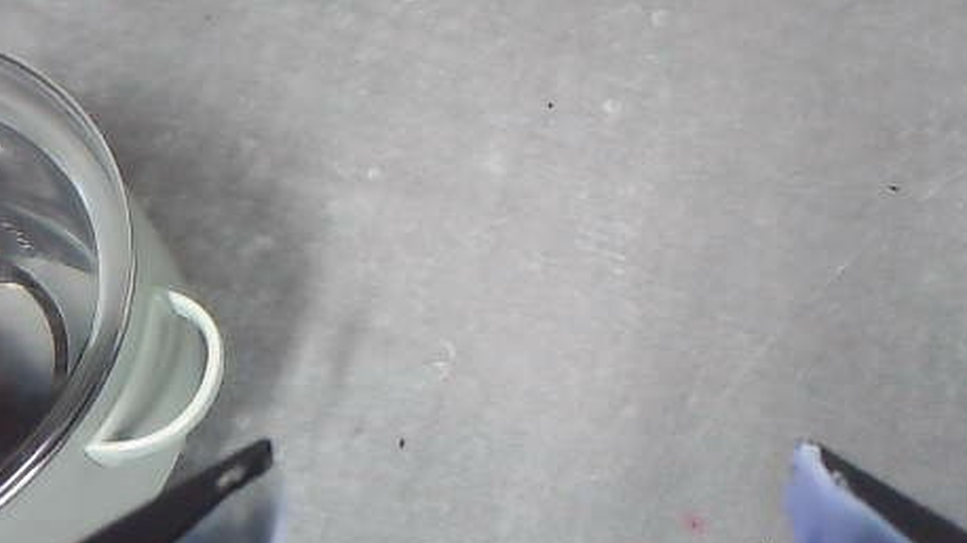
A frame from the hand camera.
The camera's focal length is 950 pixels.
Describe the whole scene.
A pale green pot with a glass lid and a curved handle sits at the left, partly out of view, on a mottled grey surface. The rest of the surface is mostly bare, with a few small dark specks and a faint reddish spot. Two gripper fingers, dark with bluish parts, reach in from the bottom corners.

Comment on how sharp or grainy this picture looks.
The picture looks somewhat soft and grainy, with little fine detail.

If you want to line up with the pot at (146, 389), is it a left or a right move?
left

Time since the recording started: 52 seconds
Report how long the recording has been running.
The recording has been running for 52 seconds.

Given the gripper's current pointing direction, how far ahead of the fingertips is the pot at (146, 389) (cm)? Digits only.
22.8

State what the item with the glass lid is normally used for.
It is a pot, normally used for cooking food.

